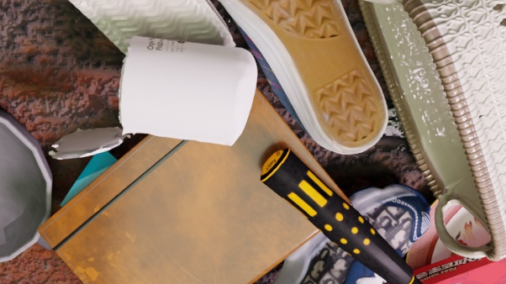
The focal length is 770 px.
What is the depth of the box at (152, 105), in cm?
61.6
